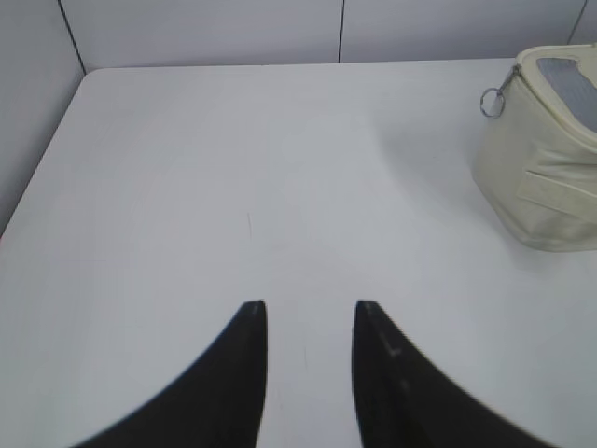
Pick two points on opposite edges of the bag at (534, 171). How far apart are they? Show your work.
Physical span ≈ 18.9 cm
Edges: (534, 48), (534, 247)
Span in pixels = 247 − 48 = 199 px
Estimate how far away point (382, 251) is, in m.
0.437
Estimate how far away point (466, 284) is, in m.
0.415
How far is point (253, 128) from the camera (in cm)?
56.3
